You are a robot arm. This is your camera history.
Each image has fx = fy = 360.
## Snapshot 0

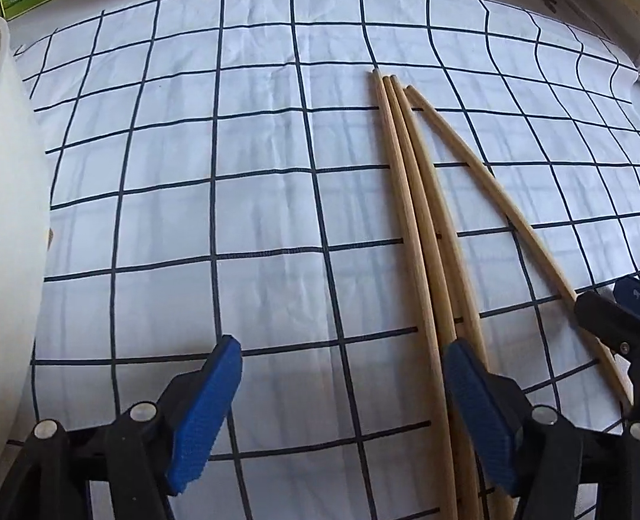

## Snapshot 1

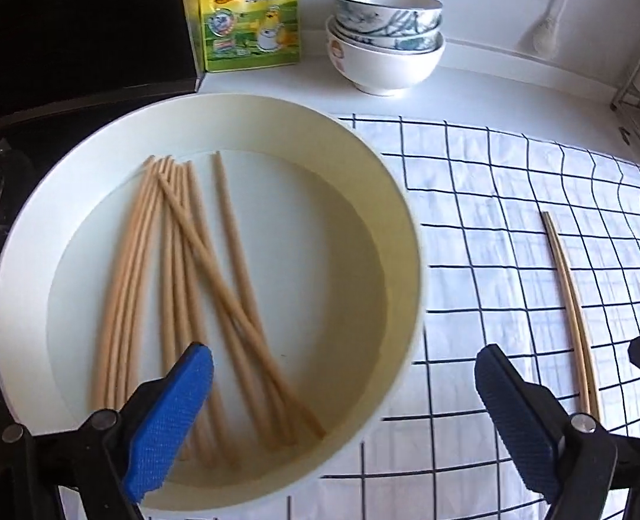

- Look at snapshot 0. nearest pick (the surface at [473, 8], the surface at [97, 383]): the surface at [97, 383]
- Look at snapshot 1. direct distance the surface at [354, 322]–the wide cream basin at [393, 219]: 0.071 m
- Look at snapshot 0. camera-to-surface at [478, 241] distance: 0.158 m
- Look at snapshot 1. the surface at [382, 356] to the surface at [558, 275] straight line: 0.192 m
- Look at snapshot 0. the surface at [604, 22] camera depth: 0.250 m
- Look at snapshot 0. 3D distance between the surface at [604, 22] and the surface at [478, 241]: 0.377 m
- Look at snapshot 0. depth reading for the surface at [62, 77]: 0.177 m
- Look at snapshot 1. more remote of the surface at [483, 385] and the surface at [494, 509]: the surface at [494, 509]
